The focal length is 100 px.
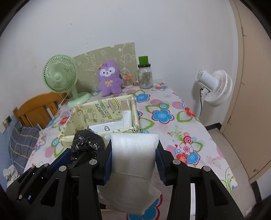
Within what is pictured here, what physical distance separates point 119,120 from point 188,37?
2.375ft

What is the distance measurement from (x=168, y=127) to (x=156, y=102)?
0.17 metres

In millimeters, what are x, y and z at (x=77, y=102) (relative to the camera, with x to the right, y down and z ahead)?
(-336, -80, 545)

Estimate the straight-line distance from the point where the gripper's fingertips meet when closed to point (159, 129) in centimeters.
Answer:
20.0

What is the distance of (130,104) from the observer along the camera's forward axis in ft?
0.99

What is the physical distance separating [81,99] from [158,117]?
45.6cm

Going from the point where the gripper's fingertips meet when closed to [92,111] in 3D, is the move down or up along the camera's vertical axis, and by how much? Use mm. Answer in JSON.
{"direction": "up", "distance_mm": 51}

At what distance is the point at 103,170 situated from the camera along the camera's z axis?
7.0 cm

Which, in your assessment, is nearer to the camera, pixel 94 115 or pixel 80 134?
pixel 80 134

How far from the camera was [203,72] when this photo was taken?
1.703ft

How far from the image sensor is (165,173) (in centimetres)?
6.8

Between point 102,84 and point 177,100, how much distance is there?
1.316 ft

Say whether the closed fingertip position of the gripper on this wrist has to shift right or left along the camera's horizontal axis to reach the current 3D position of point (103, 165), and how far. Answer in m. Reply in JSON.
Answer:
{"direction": "left", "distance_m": 0.026}

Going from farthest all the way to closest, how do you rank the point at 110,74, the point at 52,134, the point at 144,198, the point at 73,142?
the point at 110,74, the point at 52,134, the point at 73,142, the point at 144,198

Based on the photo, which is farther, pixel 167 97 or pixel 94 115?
pixel 167 97

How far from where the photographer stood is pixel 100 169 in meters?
0.07

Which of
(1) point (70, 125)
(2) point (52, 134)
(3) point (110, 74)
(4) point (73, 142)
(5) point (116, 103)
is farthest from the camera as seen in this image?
(3) point (110, 74)

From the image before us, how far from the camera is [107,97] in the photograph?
557mm

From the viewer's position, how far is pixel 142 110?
1.334ft

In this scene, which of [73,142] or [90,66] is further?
[90,66]

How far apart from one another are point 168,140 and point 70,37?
791 mm

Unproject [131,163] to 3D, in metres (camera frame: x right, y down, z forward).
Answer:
(-0.003, 0.047, 0.095)

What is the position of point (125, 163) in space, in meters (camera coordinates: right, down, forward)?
(-0.009, 0.046, 0.095)

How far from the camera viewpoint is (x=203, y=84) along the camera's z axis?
569mm

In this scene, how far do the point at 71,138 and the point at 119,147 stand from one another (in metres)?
0.15

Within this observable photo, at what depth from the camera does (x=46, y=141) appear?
325 mm

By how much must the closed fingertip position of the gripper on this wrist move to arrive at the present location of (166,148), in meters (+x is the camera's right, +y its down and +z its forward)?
(0.082, 0.048, 0.124)
